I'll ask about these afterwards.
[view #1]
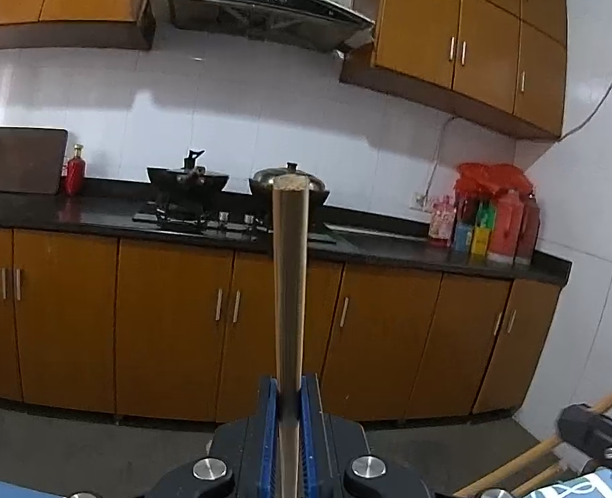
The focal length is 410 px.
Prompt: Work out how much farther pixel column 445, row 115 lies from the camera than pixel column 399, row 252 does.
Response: 0.42 meters

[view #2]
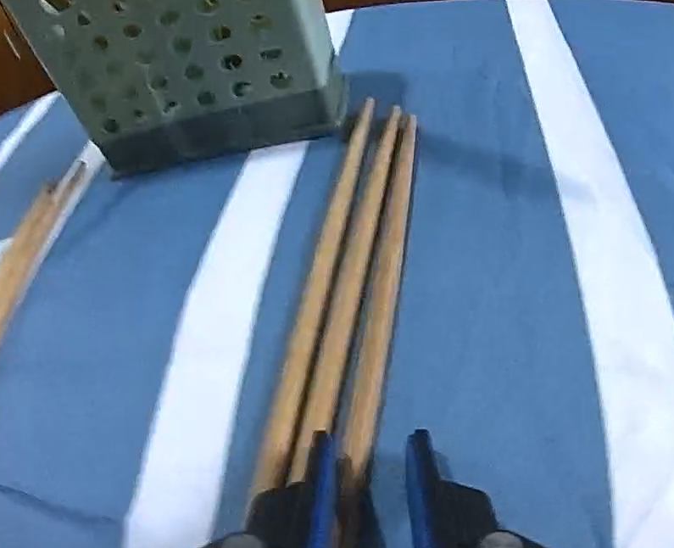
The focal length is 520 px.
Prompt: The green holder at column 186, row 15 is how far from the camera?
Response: 0.19 meters

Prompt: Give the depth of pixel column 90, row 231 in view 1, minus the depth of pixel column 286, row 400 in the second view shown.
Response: 1.04 meters

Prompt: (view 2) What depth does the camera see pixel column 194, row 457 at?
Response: 0.14 meters

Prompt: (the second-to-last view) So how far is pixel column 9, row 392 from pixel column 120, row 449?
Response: 0.50 meters

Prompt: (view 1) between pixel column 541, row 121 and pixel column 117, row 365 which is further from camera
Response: Pixel column 541, row 121

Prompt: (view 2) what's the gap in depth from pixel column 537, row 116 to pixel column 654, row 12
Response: 0.06 meters

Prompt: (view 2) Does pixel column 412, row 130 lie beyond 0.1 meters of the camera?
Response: Yes

